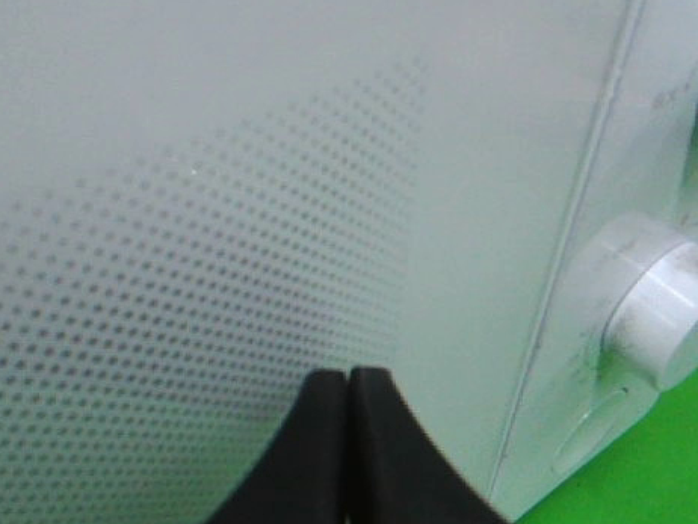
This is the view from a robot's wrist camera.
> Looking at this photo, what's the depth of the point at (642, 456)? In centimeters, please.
Roughly 33.4cm from the viewpoint.
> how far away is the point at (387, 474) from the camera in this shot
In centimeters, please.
The camera is 8.5cm from the point at (387, 474).
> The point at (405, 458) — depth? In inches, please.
It's 3.5in away.
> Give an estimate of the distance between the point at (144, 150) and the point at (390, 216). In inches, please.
Around 2.0in, point to point.
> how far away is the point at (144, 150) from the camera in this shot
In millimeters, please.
Its depth is about 89mm.
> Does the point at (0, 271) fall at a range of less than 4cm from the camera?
nope
